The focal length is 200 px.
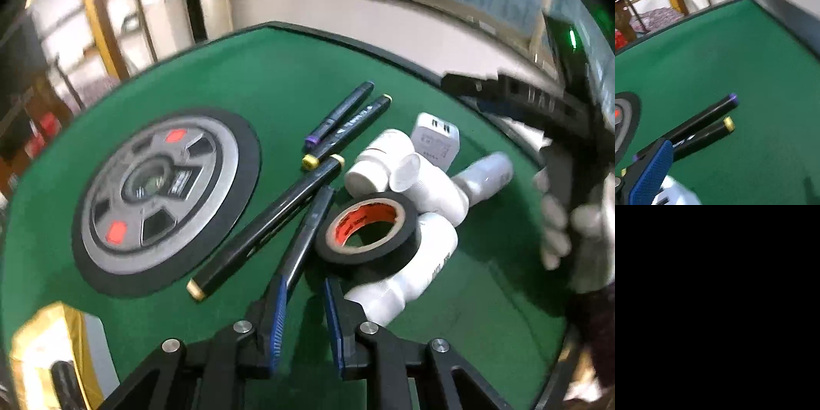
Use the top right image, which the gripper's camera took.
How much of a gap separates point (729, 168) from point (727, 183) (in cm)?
1.6

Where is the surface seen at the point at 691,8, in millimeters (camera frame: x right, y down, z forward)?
(-312, -1012, 1984)

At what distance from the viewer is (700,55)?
1.186 feet

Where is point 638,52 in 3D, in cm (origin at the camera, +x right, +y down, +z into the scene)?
(-23.3, -13.9, 53.0)

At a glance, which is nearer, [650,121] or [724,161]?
[724,161]

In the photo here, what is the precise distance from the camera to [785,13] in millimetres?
354

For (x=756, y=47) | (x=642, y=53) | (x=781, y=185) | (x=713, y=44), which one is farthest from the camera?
(x=642, y=53)

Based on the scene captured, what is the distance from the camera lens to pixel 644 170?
0.274 ft

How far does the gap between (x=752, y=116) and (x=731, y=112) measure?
2.7 centimetres

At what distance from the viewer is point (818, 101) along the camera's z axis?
0.19m

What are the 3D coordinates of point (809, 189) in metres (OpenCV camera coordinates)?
(0.070, 0.071, 0.134)

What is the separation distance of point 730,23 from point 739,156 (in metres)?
0.34

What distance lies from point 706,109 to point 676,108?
0.07 meters

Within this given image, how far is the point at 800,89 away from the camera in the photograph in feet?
0.69

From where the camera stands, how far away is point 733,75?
10.96 inches

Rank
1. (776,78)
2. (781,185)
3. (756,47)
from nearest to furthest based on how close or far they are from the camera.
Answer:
(781,185), (776,78), (756,47)

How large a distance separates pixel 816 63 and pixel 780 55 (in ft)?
0.20

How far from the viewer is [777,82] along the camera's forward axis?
233 mm

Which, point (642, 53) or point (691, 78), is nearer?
point (691, 78)

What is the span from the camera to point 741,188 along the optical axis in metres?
0.16

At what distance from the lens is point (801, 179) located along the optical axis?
5.63 inches

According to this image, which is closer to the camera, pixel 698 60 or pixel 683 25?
pixel 698 60

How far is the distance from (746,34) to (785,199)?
0.30m
